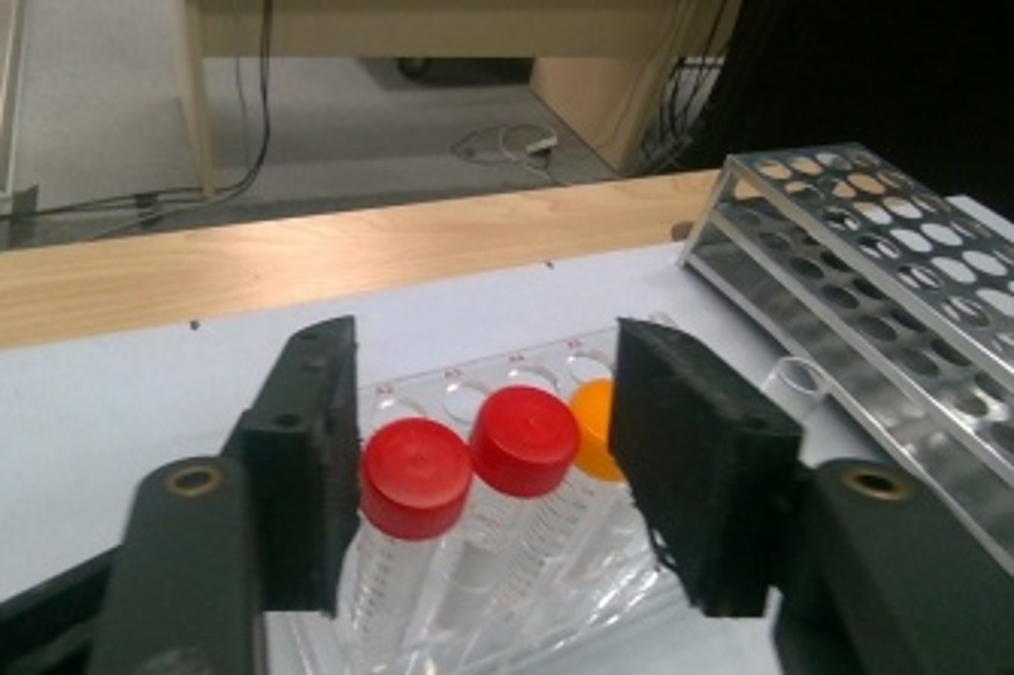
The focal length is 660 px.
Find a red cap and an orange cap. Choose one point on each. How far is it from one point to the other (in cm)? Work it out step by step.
Red cap: pixel (419, 476), depth: about 11.6 cm
Orange cap: pixel (591, 401), depth: about 14.1 cm
Offset across the image: about 3.9 cm
Depth offset = 14.1 - 11.6 = 2.5 cm
Distance = sqrt(offset across the image^2 + depth offset^2) = sqrt(3.9^2 + 2.5^2) = 4.6 cm
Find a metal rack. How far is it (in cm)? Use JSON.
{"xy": [891, 289], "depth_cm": 28.7}
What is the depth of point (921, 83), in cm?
106.1
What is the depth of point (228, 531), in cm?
6.4
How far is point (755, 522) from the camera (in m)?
0.075
